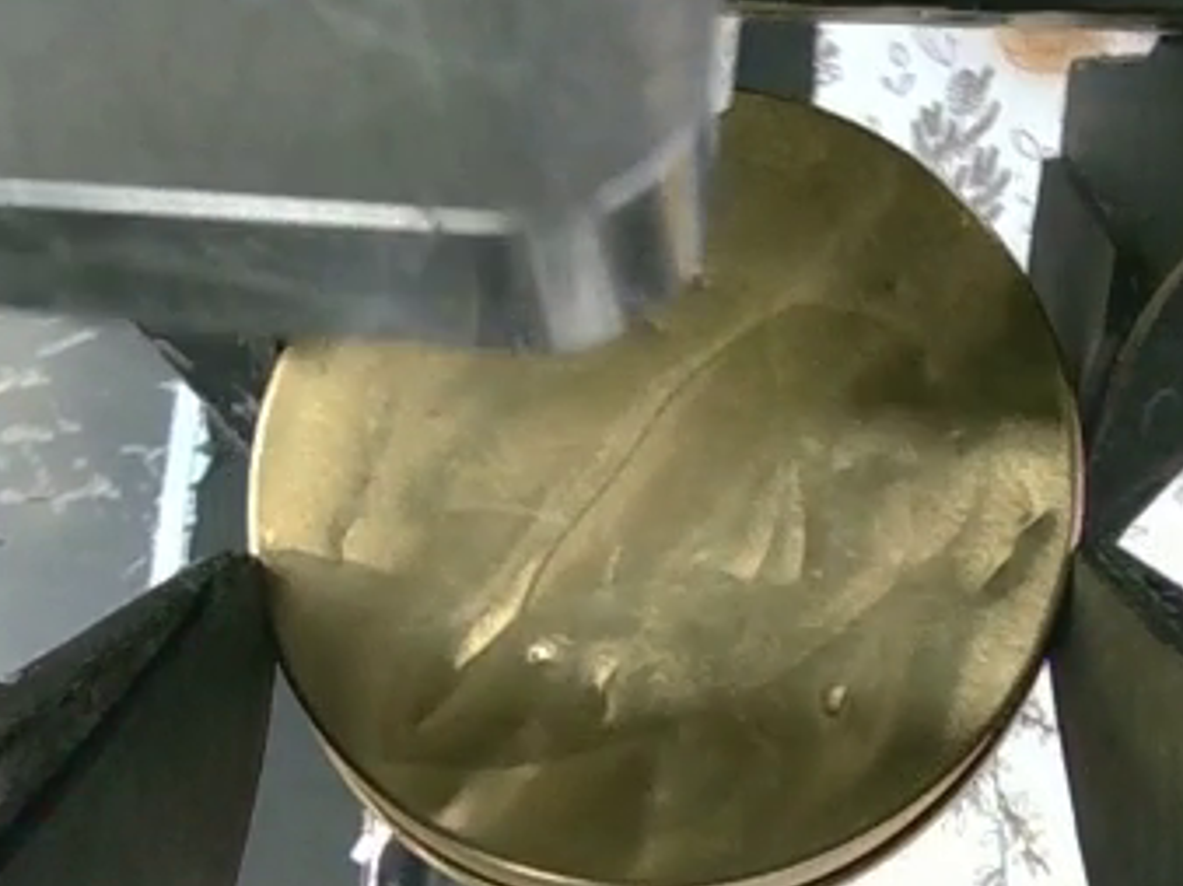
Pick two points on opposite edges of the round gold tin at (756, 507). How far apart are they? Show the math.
Real span ≈ 7.9 cm
Edges: (327, 748), (1051, 343)
Apparent span = √((1051 - 327)² + (748 - 343)²) = 830 px
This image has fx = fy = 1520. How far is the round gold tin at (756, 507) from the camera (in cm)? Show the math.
Distance = focal length · real span / apparent span = 1520 · 7.9 / 830 = 14.5 cm
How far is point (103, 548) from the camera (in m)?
0.40
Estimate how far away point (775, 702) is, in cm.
13.8
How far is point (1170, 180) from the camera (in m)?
0.12
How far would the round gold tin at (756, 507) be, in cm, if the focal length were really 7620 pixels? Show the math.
Distance = focal length · real span / apparent span = 7620 · 7.9 / 830 = 72.5 cm
